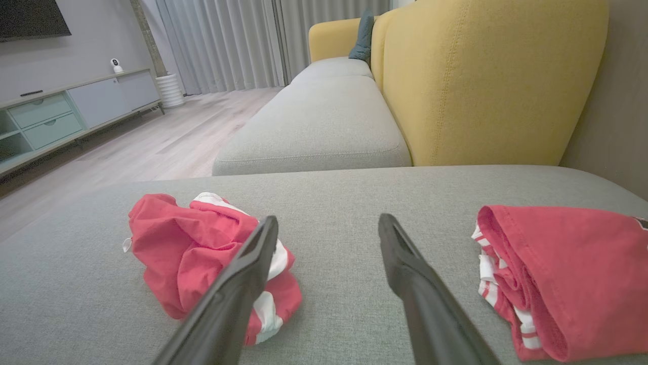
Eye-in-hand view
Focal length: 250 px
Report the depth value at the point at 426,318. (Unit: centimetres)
I'd say 6.6 centimetres.
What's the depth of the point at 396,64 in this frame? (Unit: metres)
Estimated at 0.951 metres.
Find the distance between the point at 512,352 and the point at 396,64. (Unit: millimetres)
They're about 1010 millimetres apart.
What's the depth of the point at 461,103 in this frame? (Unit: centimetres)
Its depth is about 49.7 centimetres.
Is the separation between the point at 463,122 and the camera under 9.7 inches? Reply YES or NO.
NO
